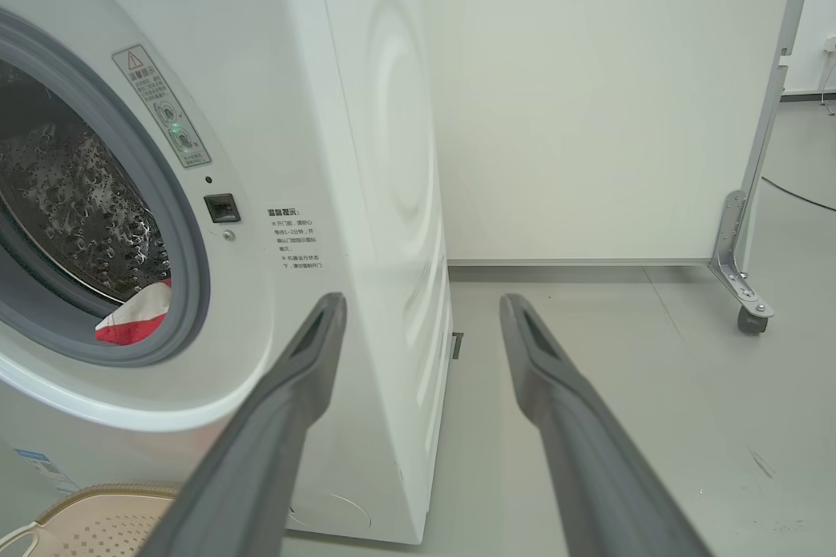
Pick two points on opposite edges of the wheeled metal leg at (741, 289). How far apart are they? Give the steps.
Real size ≈ 25.7 cm
Edges: (723, 210), (751, 333)
Apparent size = √((751 − 723)² + (333 − 210)²) = 126 px
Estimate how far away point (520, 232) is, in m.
0.90
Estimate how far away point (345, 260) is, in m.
0.28
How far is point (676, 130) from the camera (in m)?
0.73
